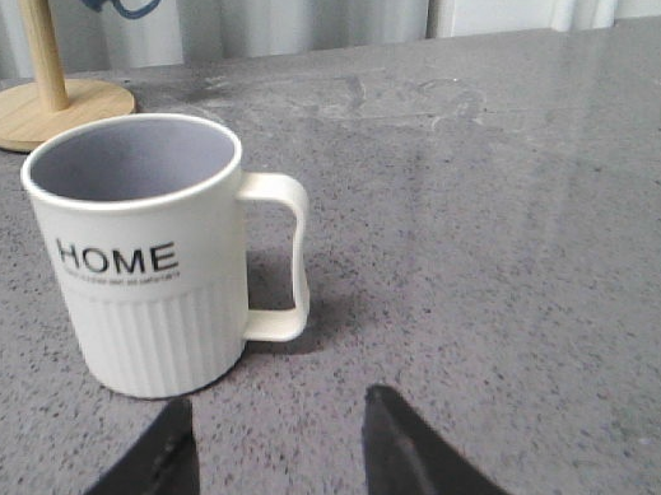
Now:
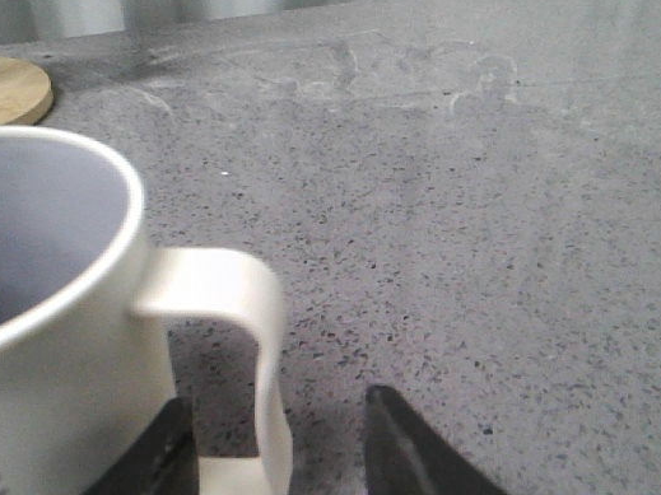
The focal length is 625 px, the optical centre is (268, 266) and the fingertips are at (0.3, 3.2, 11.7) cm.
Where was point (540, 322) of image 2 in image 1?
[471, 258]
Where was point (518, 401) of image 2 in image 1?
[449, 297]
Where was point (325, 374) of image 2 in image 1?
[331, 282]
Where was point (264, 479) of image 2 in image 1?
[293, 314]
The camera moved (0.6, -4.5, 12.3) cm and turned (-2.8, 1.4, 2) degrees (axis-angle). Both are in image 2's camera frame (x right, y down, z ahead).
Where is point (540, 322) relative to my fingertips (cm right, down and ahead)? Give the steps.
In image 1: (471, 258)
Lens distortion: small
Corrected for the turn = (471, 258) rotated by (2.8, -1.4, -2) degrees = (454, 221)
Shift in y = 221 - 322 = -101 px
Pixels from centre = 221 - 266 = -45 px
Depth = (focal length × move down - pixels from centre × move ahead) / shift = (625 × (-4.5) - (-45) × 12.3) / (-101) = (-2812.5 - (-553.5)) / (-101) = -2259 / (-101) = 22.4 cm
Right of the camera = (x - centre x) × depth / focal length = (540 - 268) × 22.4 / 625 = 9.7 cm
Down from the camera = (y - centre y) × depth / focal length = (322 - 266) × 22.4 / 625 = 2.0 cm
From the fingertips = (right, down, depth) - fingertips = (9.7, 2.0, 22.4) - (0.3, 3.2, 11.7) = (9.4, -1.2, 10.7) cm
Is that point where the fingertips would close? no
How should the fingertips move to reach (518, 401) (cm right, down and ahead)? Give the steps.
In image 1: (449, 297)
Lens distortion: small
Corrected for the turn = (449, 297) rotated by (2.8, -1.4, -2) degrees = (433, 260)
Shift in y = 260 - 401 = -141 px
Pixels from centre = 260 - 266 = -6 px
Depth = (focal length × move down - pixels from centre × move ahead) / shift = (625 × (-4.5) - (-6) × 12.3) / (-141) = (-2812.5 - (-73.8)) / (-141) = -2738.7 / (-141) = 19.4 cm
Right of the camera = (x - centre x) × depth / focal length = (518 - 268) × 19.4 / 625 = 7.8 cm
Down from the camera = (y - centre y) × depth / focal length = (401 - 266) × 19.4 / 625 = 4.2 cm
From the fingertips = (right, down, depth) - fingertips = (7.8, 4.2, 19.4) - (0.3, 3.2, 11.7) = (7.5, 1.0, 7.7) cm
Is that point where the fingertips would close? no
